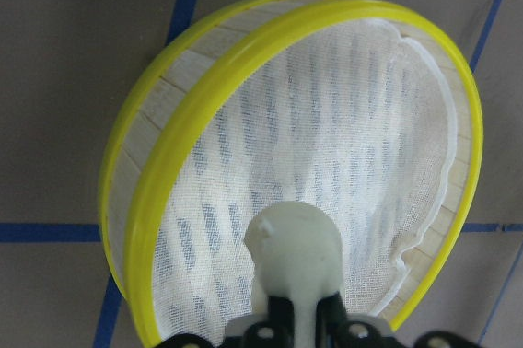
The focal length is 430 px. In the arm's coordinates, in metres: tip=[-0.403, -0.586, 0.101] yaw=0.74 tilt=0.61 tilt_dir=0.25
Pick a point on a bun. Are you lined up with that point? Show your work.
Bun: pixel (298, 249)
Going straight down, the gripper lands at: (220, 216)
Error right in the picture ≈ -0.003 m
Error up in the picture ≈ 0.025 m, ignoring height (the point only appears below the landing spot because of the viewpoint)
Picture right, in the arm's axes = (cos(yaw), sin(yaw)) = (cos(0.74), sin(0.74)) = (0.738, 0.674)
Picture up, in the arm's axes = (-sin(yaw), cos(yaw)) = (-0.674, 0.738)
Move = error right × picture right + error up × picture up = -0.003 × (0.738, 0.674) + 0.025 × (-0.674, 0.738) = (-0.019, 0.016) m
Target = tip + move = (-0.403, -0.586) + (-0.019, 0.016) = (-0.422, -0.570) m
Distance to move = √((-0.019)² + 0.016²) = 0.025 m
Lined up (within 0.02 m)? 0.025 ≥ 0.02, so no
